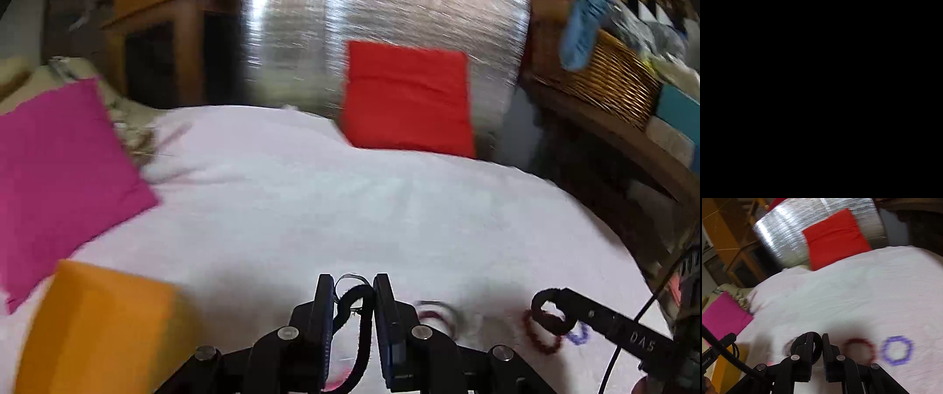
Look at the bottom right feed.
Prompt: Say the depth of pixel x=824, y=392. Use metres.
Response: 0.129m.

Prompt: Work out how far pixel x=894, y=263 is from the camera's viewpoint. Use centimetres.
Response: 31.7cm.

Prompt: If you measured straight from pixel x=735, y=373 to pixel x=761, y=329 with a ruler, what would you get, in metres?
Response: 0.211m.

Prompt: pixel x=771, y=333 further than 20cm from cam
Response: Yes.

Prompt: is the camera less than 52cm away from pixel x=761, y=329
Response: Yes.

